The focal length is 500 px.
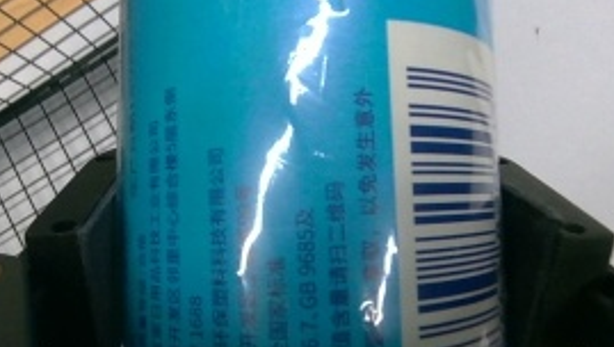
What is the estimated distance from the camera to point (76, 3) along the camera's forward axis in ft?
0.75

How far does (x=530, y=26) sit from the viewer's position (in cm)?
22.7

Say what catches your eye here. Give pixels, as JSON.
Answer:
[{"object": "can", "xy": [295, 192]}]

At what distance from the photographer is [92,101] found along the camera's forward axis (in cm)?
22.7

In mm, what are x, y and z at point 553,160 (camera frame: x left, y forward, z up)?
(-103, 217, 5)

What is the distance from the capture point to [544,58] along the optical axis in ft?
0.74

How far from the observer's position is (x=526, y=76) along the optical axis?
0.22m

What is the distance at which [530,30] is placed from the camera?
0.745 feet

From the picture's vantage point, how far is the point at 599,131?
0.22 metres

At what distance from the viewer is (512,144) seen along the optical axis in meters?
0.22
